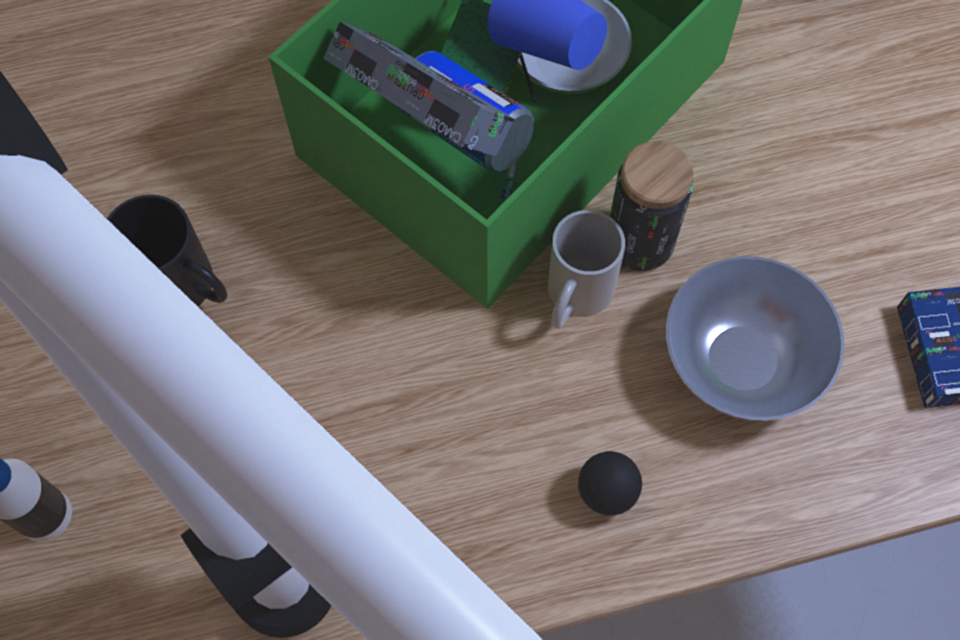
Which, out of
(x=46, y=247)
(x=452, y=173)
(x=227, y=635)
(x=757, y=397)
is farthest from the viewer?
(x=452, y=173)

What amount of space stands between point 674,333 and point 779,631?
99.5 cm

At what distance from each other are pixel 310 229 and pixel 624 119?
1.073ft

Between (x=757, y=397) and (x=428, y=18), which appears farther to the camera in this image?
(x=428, y=18)

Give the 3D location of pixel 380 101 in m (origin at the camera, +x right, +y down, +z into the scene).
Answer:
(-0.103, -0.227, 1.253)

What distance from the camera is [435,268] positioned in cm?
118.0

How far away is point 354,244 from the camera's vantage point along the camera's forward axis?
1.191 meters

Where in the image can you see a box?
[419, 90]

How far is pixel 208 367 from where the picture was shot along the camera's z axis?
0.529 meters

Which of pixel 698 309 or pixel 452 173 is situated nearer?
pixel 698 309

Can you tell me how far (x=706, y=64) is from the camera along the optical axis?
122.5 centimetres

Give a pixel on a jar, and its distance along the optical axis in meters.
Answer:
(651, 202), 1.052 meters

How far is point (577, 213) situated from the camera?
109.6cm

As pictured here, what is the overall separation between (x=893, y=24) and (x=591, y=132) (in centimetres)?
43.8

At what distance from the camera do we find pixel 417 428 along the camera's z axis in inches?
43.92

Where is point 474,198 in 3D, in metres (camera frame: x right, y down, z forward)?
(-0.006, -0.122, 1.207)

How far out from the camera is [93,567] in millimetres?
1066

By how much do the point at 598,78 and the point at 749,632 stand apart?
105.5cm

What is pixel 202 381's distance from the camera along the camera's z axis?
526 millimetres
